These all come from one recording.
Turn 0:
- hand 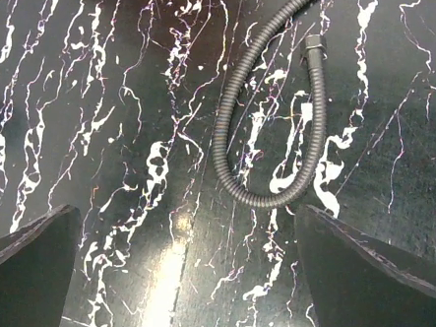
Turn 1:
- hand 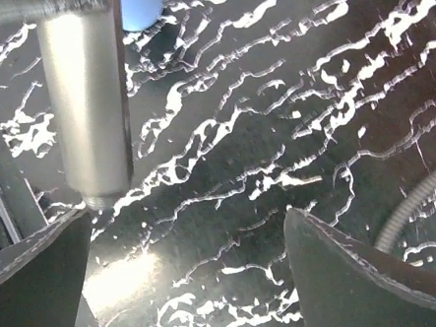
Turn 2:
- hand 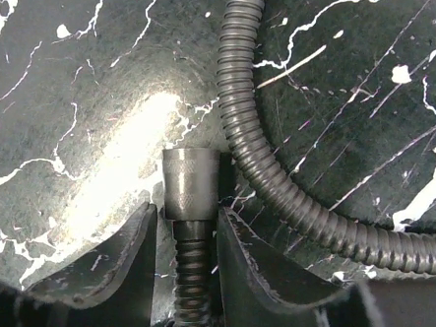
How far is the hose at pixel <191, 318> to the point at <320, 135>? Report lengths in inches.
3.3
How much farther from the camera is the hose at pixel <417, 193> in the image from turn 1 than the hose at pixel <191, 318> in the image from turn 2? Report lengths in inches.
7.4
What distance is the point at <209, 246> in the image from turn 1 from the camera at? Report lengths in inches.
13.4
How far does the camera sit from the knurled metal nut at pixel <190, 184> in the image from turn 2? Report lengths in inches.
5.3
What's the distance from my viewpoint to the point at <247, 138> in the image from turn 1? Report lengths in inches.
14.5
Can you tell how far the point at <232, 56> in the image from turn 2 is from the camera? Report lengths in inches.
5.6
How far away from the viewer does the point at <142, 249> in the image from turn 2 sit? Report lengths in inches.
4.1
